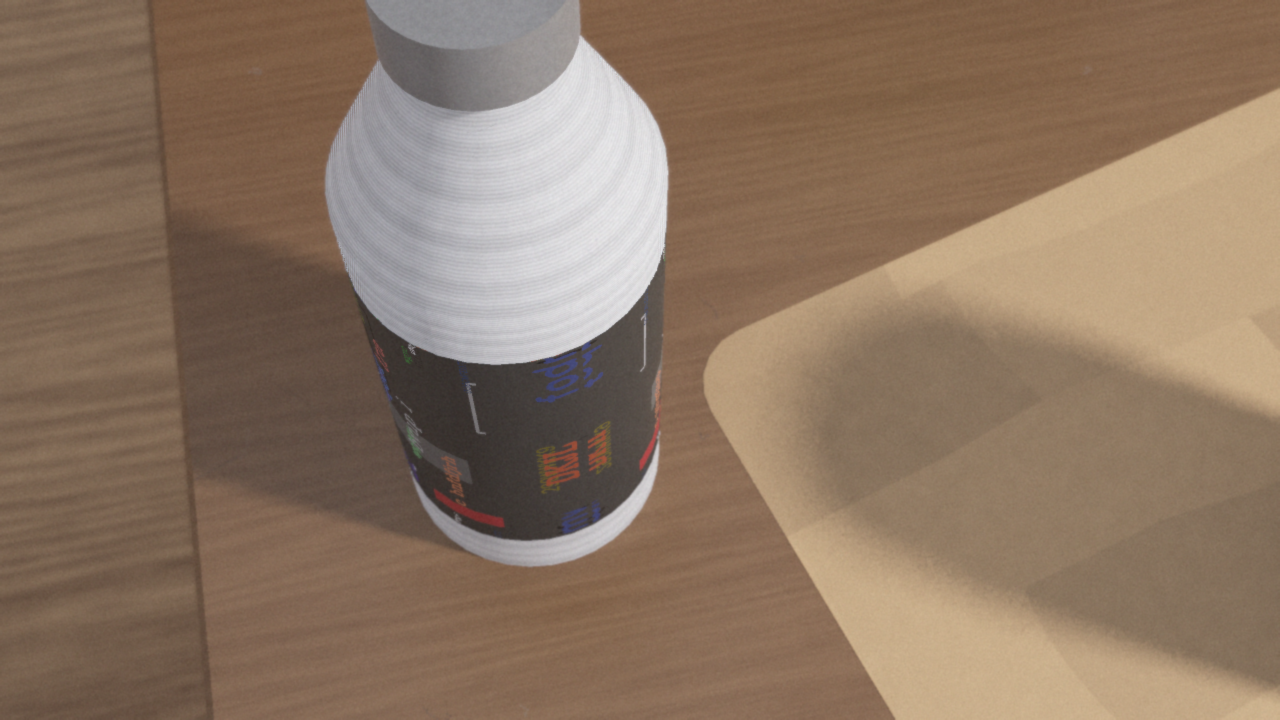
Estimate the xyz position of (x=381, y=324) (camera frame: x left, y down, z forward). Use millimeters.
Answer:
(44, -6, 247)

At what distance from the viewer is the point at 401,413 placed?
281 millimetres

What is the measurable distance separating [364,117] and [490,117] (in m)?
0.026

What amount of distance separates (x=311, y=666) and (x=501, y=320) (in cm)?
11.9

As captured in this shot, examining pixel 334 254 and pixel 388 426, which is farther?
pixel 334 254

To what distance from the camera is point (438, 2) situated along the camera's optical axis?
0.653 feet

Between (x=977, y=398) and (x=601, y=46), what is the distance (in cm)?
14.0

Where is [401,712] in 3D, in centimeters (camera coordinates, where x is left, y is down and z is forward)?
(5.0, 7.4, 30.8)

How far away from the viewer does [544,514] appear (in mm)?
299

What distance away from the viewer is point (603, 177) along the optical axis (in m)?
0.226

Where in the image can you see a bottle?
(508, 270)

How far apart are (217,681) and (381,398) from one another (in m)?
0.074

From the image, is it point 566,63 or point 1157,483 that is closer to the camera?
point 566,63

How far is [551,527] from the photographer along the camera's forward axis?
1.002 feet

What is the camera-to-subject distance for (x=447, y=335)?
23.7 centimetres

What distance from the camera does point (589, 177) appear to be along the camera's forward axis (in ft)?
0.734

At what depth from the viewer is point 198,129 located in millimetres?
382

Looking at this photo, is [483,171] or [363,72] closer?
[483,171]
